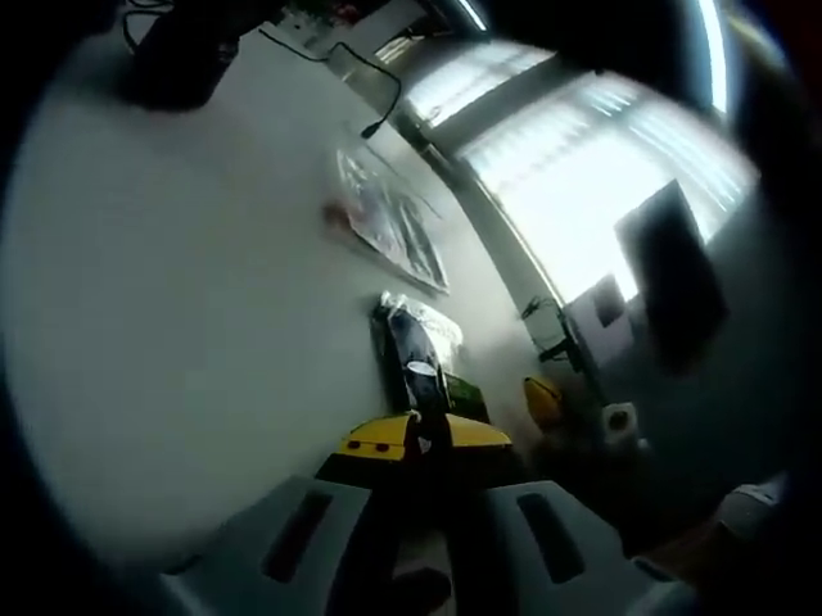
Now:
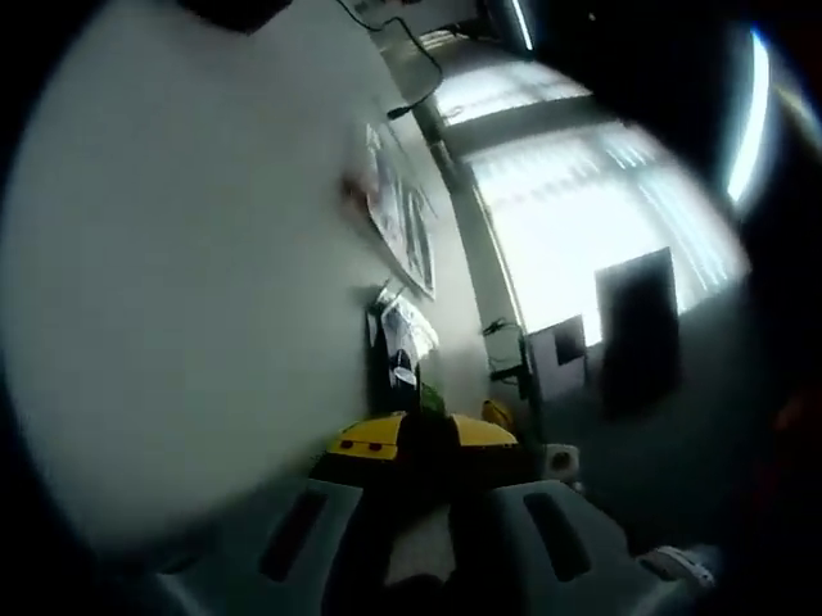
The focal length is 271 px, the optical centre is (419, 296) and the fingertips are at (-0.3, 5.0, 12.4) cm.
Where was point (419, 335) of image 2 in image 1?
[434, 329]
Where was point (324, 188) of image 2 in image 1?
[306, 219]
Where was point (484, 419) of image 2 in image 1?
[529, 398]
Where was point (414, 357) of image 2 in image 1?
[430, 350]
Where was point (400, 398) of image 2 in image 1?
[420, 391]
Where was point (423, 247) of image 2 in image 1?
[425, 248]
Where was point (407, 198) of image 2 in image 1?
[398, 207]
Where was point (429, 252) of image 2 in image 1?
[434, 251]
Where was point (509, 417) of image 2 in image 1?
[555, 391]
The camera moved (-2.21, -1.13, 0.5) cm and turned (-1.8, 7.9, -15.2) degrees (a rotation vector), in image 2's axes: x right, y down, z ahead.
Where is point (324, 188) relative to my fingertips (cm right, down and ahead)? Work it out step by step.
Same point in image 1: (306, 219)
Lens distortion: small
With the camera's turn undone = (306, 219) rotated by (1.8, -7.9, 15.2) degrees = (286, 170)
Shift in x = 286 - 324 = -38 px
Pixels from centre = 286 - 419 = -133 px
Depth = (focal length × move right - pixels from centre × move ahead) / shift = (271 × (-2.21) - (-133) × 0.5) / (-38) = (-598.91 - (-66.5)) / (-38) = -532.41 / (-38) = 14.0 cm
Right of the camera ≈ -5.5 cm
Down from the camera ≈ -6.2 cm
From the fingertips = (right, down, depth) - fingertips = (-5.5, -6.2, 14.0) - (-0.3, 5.0, 12.4) = (-5.2, -11.2, 1.6) cm
Between the fingers? no
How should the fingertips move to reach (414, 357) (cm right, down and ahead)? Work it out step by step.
Same point in image 1: (430, 350)
Lens distortion: small
With the camera's turn undone = (430, 350) rotated by (1.8, -7.9, 15.2) degrees = (380, 338)
Shift in x = 380 - 414 = -34 px
Pixels from centre = 380 - 419 = -39 px
Depth = (focal length × move right - pixels from centre × move ahead) / shift = (271 × (-2.21) - (-39) × 0.5) / (-34) = (-598.91 - (-19.5)) / (-34) = -579.41 / (-34) = 17.0 cm
Right of the camera = (x - centre x) × depth / focal length = (414 - 419) × 17.0 / 271 = -0.3 cm
Down from the camera = (y - centre y) × depth / focal length = (357 - 296) × 17.0 / 271 = 3.8 cm
From the fingertips = (right, down, depth) - fingertips = (-0.3, 3.8, 17.0) - (-0.3, 5.0, 12.4) = (0.0, -1.2, 4.6) cm
Between the fingers? no
